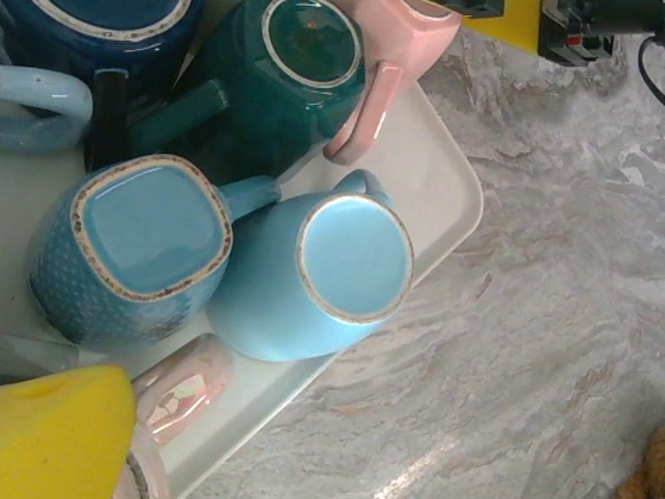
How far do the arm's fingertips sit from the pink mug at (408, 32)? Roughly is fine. 224 millimeters
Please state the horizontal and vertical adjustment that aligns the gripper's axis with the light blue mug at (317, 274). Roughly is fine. 35 millimeters to the left, 55 millimeters down
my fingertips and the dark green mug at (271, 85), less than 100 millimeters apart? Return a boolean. False
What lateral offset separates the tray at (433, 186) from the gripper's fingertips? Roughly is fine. 21 millimeters to the right
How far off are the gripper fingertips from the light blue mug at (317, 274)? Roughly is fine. 135 millimeters
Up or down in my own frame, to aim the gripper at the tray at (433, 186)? Down
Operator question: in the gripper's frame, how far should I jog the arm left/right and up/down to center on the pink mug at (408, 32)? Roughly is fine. 2 millimeters to the right, 23 millimeters up
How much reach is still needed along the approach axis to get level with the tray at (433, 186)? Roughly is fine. 295 millimeters
